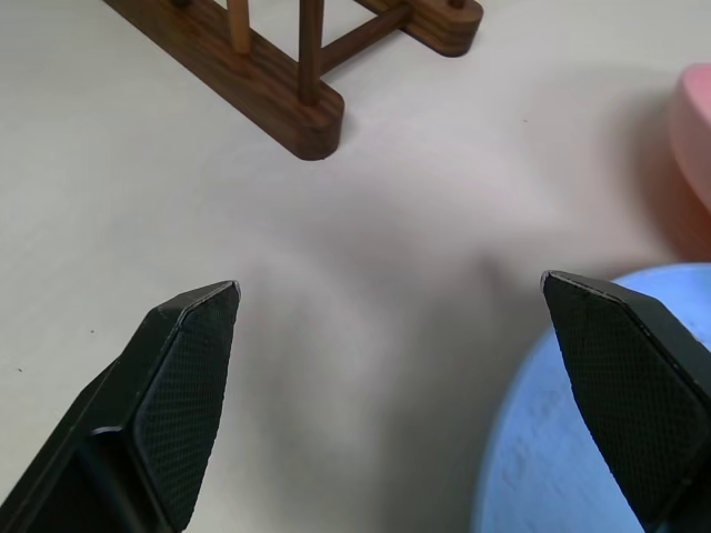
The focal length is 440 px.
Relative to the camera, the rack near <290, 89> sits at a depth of 17 cm.
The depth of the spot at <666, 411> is 6 cm.
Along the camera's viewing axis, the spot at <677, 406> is 6 cm out.
